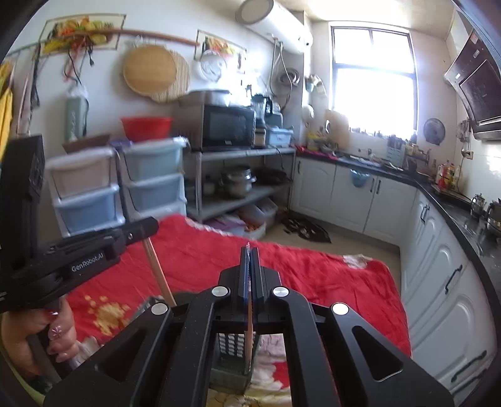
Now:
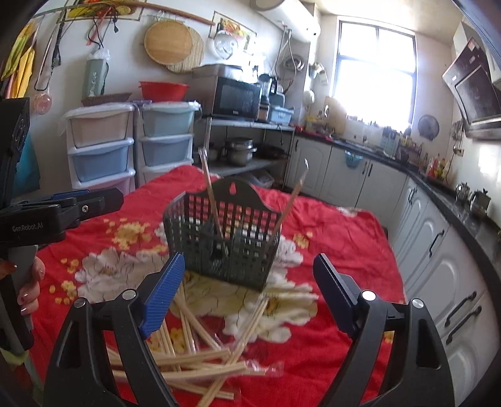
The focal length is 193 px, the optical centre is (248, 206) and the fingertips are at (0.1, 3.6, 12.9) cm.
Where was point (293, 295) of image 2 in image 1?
[277, 398]
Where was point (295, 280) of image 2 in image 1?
[283, 380]
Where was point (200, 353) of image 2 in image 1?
out of view
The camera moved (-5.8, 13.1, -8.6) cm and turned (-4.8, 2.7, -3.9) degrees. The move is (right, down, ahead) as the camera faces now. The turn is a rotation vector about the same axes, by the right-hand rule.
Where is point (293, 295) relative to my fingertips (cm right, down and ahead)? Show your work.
In image 1: (277, 398)
Lens distortion: too large to triangulate
Estimated depth ≈ 28.7 cm
Right of the camera ≈ 7.3 cm
Down from the camera ≈ 14.6 cm
Offset = (right, down, depth) − fingertips = (7.3, 14.6, 28.7) − (0.1, 3.6, 12.9) = (7.2, 11.0, 15.8) cm
Between the fingers? no
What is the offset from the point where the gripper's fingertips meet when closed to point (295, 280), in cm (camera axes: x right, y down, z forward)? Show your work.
In image 1: (283, 380)
Lens distortion: too large to triangulate
Estimated depth ≈ 32.6 cm
Right of the camera ≈ 8.6 cm
Down from the camera ≈ 13.5 cm
Offset = (right, down, depth) − fingertips = (8.6, 13.5, 32.6) − (0.1, 3.6, 12.9) = (8.5, 9.9, 19.7) cm
Between the fingers? no
